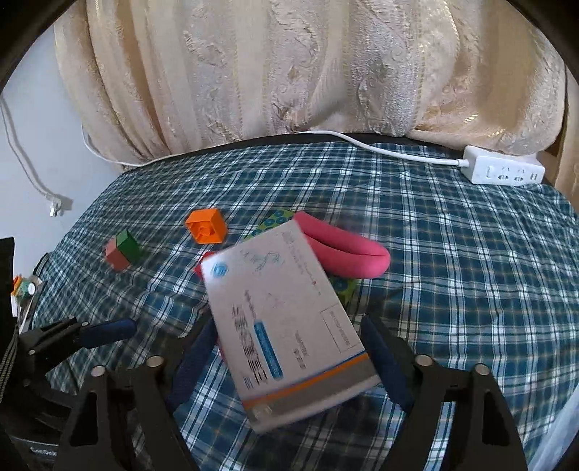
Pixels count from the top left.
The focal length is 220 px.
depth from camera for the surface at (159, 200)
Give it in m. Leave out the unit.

0.328

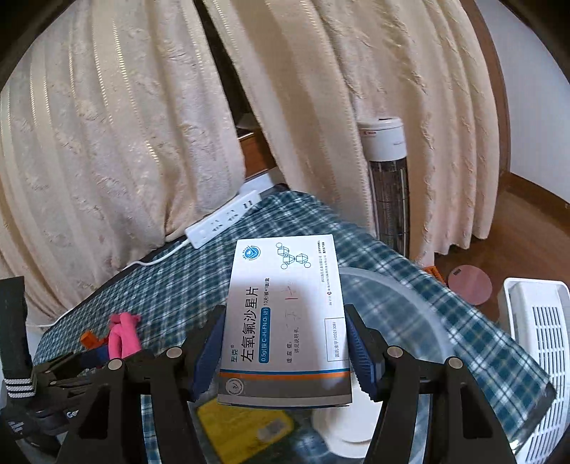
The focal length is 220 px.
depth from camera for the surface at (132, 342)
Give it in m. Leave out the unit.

0.164

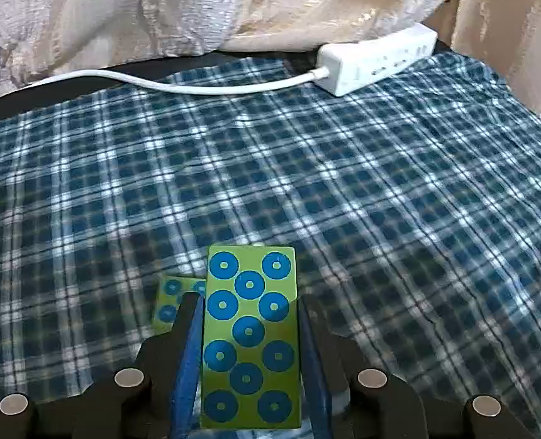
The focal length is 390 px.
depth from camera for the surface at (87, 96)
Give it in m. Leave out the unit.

0.331

